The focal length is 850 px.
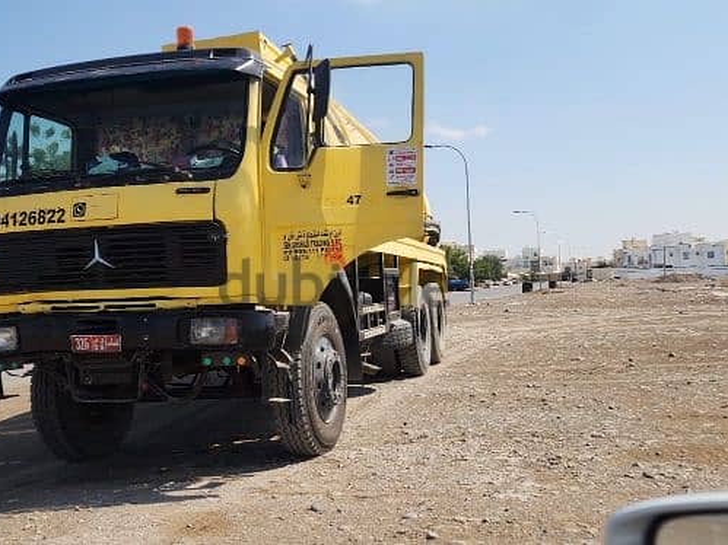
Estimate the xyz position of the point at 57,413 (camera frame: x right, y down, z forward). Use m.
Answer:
(-2.41, 1.11, 6.59)

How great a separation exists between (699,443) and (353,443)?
265 centimetres

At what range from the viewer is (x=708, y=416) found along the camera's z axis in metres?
7.49

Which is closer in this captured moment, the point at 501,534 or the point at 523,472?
the point at 501,534

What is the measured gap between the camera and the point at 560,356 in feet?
42.4

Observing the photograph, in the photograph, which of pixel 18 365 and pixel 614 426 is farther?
pixel 614 426

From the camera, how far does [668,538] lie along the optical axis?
1763 mm

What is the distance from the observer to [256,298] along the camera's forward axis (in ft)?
18.9

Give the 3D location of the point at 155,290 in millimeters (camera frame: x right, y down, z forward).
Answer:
(-1409, 123, 5670)

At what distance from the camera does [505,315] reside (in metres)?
27.6

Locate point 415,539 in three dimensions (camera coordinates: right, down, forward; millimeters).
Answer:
(264, 1393, 4418)

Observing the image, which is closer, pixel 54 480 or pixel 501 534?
pixel 501 534

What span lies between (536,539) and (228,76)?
3754mm

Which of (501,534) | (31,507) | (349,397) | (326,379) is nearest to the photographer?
(501,534)

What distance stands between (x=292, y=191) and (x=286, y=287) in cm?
68

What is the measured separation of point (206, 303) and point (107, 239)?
815 mm

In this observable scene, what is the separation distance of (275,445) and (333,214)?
222 cm

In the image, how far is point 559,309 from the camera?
3009 cm

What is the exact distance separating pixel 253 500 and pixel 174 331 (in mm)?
1210

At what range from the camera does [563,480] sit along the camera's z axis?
5.53 metres

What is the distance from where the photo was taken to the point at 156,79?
614cm

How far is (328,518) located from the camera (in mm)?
4863

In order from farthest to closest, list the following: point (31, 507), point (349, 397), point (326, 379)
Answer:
point (349, 397) → point (326, 379) → point (31, 507)
